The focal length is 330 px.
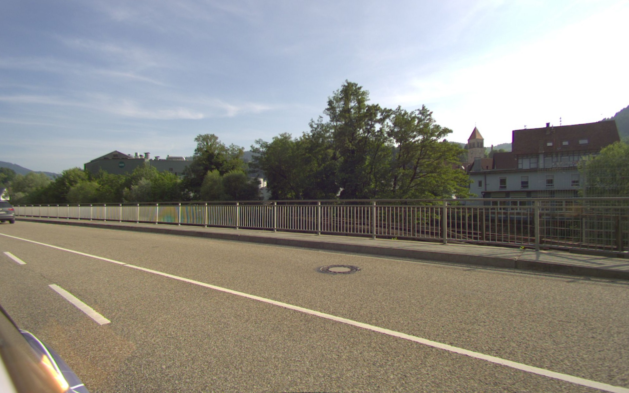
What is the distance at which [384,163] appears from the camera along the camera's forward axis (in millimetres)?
42325

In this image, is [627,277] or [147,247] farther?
[147,247]

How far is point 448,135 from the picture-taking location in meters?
39.5

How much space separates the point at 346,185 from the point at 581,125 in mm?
44855

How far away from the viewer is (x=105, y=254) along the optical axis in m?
9.56

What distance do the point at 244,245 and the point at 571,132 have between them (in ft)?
220

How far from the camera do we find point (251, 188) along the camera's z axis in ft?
162

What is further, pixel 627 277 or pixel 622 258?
pixel 622 258

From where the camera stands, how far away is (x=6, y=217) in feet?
72.4

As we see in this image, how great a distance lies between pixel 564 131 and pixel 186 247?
68657 mm

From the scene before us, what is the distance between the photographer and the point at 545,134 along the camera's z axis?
191 ft

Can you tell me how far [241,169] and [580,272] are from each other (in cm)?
5931

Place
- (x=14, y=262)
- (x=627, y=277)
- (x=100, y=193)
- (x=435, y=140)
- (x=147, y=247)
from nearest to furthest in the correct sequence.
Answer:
1. (x=627, y=277)
2. (x=14, y=262)
3. (x=147, y=247)
4. (x=435, y=140)
5. (x=100, y=193)

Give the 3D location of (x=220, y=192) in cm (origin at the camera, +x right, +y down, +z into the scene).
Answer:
(-1354, -38, 4979)

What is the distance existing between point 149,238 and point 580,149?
2568 inches

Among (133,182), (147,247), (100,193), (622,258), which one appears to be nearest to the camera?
(622,258)

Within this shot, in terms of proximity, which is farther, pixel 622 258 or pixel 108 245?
pixel 108 245

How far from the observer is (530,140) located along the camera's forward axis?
5890 centimetres

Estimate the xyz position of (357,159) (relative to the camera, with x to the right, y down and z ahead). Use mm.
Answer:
(6436, -4675, 43557)

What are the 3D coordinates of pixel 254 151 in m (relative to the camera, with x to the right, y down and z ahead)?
(-7.78, -5.94, 45.71)

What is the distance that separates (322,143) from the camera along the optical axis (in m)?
50.5

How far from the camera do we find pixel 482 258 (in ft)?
22.6

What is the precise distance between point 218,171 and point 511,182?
50704 mm
